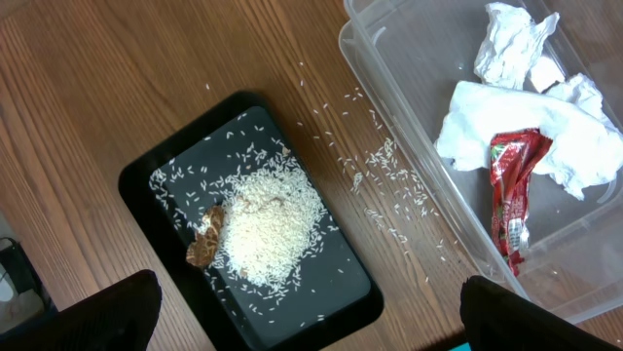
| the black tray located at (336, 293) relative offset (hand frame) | 2.7 cm right, 20.6 cm down, 19.4 cm forward |
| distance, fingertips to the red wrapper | 28.7 cm |
